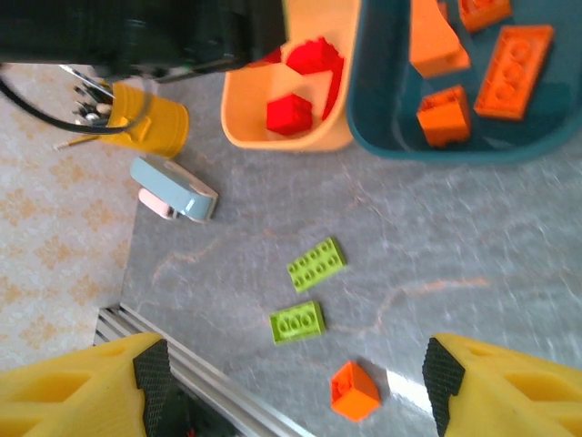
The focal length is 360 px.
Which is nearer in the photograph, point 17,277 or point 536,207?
point 536,207

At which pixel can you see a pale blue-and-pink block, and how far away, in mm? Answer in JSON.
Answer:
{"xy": [173, 189], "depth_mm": 466}

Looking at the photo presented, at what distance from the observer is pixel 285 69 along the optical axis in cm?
42.4

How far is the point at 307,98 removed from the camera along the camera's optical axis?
398 mm

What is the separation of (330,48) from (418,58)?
109 millimetres

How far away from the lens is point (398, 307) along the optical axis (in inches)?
12.25

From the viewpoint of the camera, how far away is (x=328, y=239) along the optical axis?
35.4 cm

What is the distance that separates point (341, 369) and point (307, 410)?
7.1 cm

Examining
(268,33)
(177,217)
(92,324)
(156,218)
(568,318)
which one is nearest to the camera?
(268,33)

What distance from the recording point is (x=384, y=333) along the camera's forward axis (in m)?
0.317

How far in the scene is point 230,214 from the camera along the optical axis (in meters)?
0.468

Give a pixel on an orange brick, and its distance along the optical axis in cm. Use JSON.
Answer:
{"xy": [355, 391], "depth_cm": 29.8}

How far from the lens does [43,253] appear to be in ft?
1.967

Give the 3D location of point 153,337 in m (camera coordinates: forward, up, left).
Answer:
(0.085, -0.029, 0.034)

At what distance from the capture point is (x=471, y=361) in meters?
0.073

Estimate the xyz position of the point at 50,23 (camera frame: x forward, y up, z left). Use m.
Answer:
(0.143, 0.078, 0.099)

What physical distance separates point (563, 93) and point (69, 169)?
682 millimetres

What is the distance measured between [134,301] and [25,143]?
0.307 meters

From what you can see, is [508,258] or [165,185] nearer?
[508,258]
